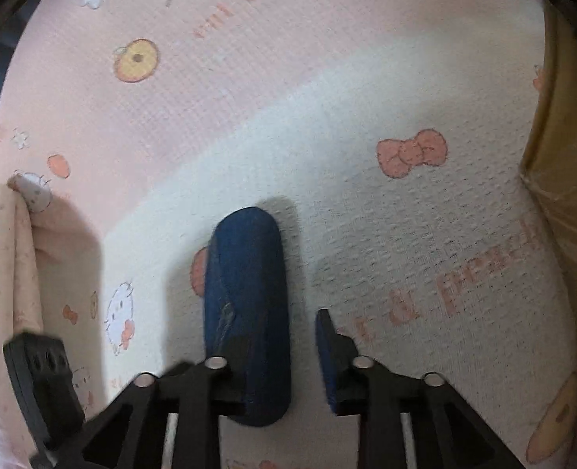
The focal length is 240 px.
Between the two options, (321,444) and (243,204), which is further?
(243,204)

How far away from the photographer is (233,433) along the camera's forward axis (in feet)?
0.427

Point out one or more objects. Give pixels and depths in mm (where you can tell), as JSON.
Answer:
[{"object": "plastic-wrapped box", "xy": [566, 152]}, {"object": "folded pale pink fabric", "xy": [2, 263]}, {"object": "cloth", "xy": [364, 223], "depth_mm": 139}, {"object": "case", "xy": [246, 301], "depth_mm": 134}]

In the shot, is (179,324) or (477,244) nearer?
(477,244)

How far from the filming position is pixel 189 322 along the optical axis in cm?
17.6

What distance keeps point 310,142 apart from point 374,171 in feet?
0.187

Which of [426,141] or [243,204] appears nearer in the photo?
[426,141]

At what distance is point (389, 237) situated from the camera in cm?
12.9

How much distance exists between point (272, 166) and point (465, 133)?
14.7 centimetres

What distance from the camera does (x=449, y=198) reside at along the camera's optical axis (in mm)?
118

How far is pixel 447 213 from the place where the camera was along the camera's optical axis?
117 millimetres

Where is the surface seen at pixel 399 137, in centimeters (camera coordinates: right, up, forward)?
(7.5, 6.7, 14.3)

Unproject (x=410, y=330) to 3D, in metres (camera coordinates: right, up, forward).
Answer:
(0.065, -0.049, 0.109)

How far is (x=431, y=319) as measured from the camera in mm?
105

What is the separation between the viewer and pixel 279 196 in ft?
0.568

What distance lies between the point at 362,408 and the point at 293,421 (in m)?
0.084

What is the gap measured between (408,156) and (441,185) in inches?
1.12

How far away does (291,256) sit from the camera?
15.4cm
